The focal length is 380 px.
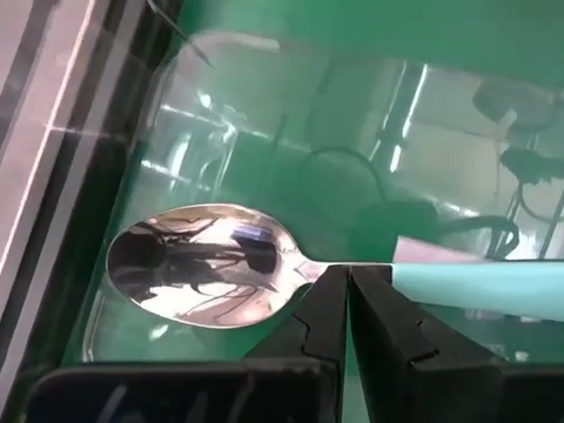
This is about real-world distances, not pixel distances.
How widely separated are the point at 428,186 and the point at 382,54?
0.147 feet

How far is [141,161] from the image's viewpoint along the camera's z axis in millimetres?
143

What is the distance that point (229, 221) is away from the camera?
12.6 cm

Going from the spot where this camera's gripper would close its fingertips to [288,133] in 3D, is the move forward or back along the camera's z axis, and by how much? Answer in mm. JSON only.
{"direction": "forward", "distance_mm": 21}

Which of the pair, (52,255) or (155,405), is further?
(52,255)

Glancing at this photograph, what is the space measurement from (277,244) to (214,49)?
72mm

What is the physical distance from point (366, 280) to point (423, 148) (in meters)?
0.050

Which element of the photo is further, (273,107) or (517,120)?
(273,107)

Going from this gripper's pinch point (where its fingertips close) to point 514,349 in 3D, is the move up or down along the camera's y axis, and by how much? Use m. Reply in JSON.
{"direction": "down", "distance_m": 0.021}

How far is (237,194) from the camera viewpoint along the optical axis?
13.3 cm

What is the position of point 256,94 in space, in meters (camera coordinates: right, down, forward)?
(-0.008, -0.040, 0.132)

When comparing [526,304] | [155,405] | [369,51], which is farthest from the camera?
[369,51]

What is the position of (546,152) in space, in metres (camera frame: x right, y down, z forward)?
(0.079, -0.018, 0.107)

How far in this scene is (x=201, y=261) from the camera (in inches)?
5.01

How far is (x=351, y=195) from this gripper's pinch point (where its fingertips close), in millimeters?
29

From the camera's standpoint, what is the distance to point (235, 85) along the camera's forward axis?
0.439ft

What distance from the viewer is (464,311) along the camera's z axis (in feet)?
0.360

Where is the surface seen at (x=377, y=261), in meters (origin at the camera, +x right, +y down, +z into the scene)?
(0.031, 0.016, 0.119)

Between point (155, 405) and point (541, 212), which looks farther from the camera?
point (541, 212)

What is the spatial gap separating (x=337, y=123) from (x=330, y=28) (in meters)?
0.031

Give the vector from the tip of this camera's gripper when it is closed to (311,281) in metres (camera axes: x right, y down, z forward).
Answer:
(-0.010, 0.002, 0.011)

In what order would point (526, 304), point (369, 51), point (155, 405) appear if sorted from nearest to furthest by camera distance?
1. point (155, 405)
2. point (526, 304)
3. point (369, 51)

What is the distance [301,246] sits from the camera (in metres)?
0.126

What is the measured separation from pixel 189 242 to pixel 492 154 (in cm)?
10.0

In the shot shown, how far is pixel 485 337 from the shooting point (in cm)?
10.9

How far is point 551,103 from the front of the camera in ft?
0.352
